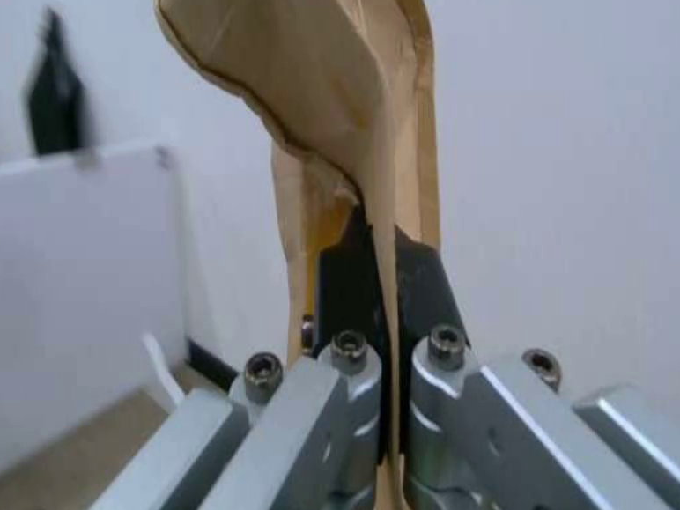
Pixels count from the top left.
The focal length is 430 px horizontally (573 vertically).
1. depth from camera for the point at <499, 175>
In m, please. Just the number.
0.533
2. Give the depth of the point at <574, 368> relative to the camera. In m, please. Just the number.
0.552
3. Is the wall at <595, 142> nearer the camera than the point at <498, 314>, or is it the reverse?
wall at <595, 142>
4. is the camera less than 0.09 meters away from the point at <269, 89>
nope
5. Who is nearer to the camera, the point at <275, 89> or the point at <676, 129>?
point at <275, 89>
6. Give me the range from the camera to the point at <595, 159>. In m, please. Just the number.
0.478
